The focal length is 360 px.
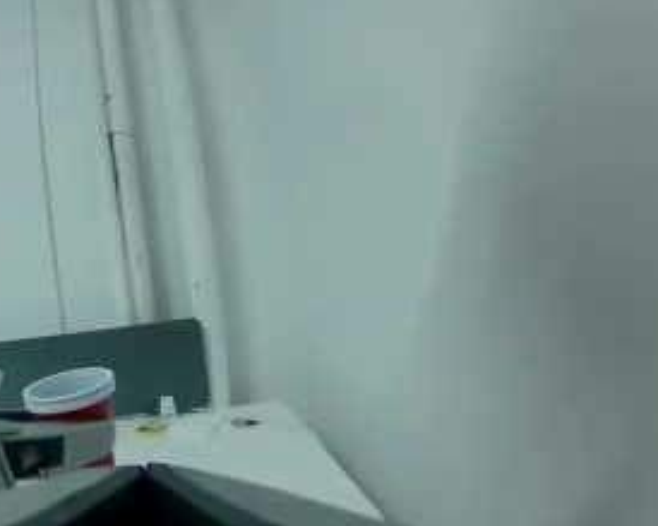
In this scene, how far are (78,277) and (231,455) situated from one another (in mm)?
652

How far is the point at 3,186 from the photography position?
0.76 metres

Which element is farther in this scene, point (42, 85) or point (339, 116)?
point (42, 85)

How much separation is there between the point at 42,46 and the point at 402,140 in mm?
1136

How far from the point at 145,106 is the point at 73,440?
105.5 centimetres

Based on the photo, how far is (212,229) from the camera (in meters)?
0.94

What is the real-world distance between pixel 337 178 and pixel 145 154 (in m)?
0.58

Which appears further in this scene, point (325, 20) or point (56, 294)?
point (56, 294)

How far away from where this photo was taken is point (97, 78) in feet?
2.81

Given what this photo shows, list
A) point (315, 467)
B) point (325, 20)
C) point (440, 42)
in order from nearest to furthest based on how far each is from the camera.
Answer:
point (440, 42), point (315, 467), point (325, 20)

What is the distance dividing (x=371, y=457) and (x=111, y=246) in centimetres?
78.8

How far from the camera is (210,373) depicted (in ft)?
2.87

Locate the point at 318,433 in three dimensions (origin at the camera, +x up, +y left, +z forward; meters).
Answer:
(-0.468, 0.003, 0.998)

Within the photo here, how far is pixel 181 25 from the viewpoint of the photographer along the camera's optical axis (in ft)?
3.44

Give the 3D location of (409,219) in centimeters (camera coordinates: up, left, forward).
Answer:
(6.3, -11.9, 58.2)

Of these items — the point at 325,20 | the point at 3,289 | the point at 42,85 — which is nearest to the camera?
the point at 325,20

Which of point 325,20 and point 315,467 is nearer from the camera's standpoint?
point 315,467

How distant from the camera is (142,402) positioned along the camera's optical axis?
788 millimetres

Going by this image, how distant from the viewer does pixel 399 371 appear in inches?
25.18

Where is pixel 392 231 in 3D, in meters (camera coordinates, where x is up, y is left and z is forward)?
(0.049, -0.101, 0.626)

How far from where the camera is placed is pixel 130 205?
86.5 cm

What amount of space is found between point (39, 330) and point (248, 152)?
829 mm

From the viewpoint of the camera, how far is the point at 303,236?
38.14 inches
